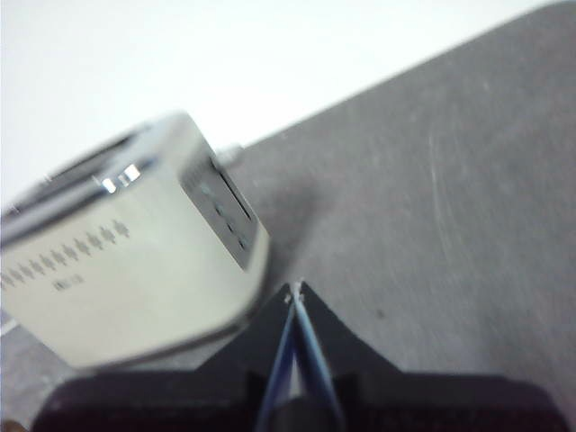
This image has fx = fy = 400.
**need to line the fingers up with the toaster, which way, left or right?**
Left!

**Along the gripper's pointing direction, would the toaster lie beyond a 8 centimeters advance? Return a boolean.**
True

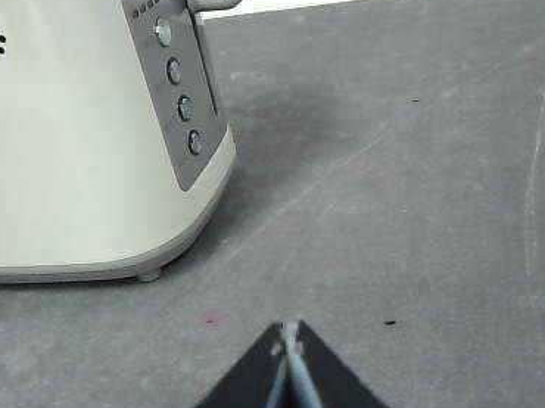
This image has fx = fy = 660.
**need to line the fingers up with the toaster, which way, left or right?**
Left!

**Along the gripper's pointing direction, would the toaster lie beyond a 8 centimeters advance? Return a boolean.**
True

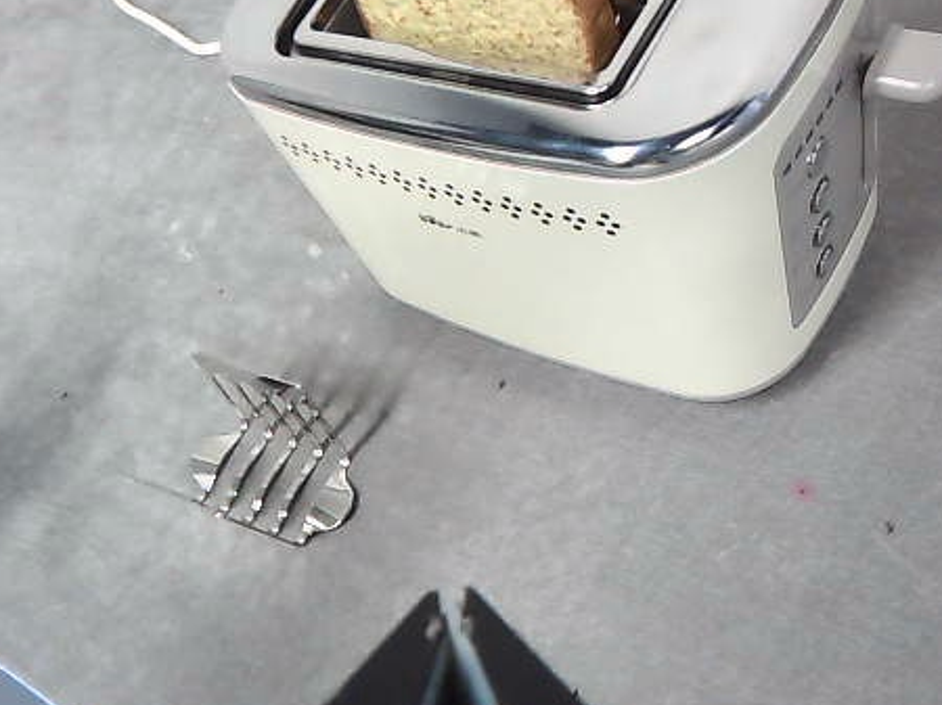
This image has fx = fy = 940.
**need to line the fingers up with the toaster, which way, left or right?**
Right!

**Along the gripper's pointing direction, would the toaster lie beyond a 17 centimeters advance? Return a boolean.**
True

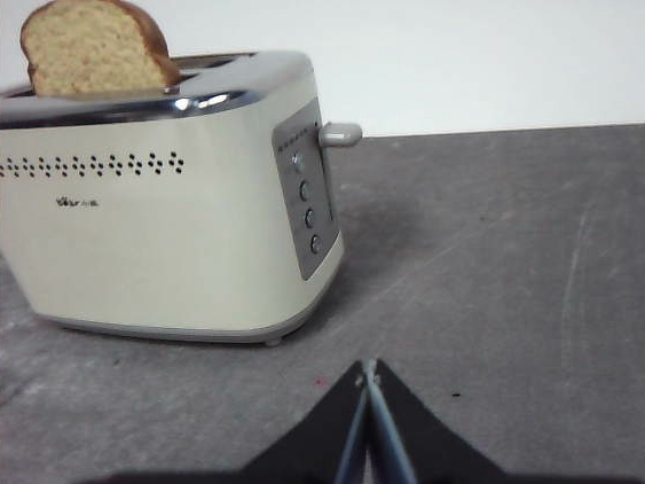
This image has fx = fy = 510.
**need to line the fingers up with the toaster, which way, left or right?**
Left!

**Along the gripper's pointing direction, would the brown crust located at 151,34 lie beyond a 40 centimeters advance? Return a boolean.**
False

